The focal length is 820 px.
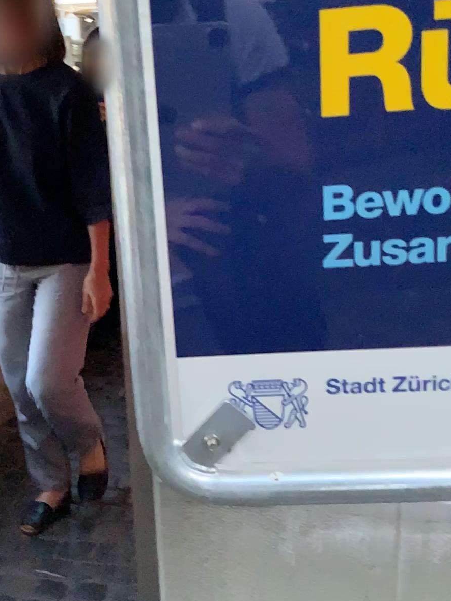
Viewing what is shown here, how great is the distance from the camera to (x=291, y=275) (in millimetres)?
595

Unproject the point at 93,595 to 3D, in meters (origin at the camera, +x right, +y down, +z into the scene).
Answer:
(-0.35, 0.77, 2.14)

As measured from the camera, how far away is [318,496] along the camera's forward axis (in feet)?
2.20

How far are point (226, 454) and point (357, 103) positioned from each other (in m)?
0.28

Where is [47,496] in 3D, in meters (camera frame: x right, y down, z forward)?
(-0.53, 0.58, 2.42)

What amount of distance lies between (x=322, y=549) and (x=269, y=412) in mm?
744

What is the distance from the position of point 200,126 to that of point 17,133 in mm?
1633

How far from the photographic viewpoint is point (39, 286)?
220 centimetres

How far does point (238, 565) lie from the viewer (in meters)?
1.33

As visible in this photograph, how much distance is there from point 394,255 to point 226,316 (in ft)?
0.42

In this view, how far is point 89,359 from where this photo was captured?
228 centimetres

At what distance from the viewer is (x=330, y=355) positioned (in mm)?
616

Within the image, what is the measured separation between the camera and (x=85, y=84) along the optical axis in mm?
2044

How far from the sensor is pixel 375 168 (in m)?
0.57

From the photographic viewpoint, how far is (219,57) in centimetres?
55

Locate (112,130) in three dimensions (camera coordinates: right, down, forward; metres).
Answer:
(-0.15, -0.23, 1.08)
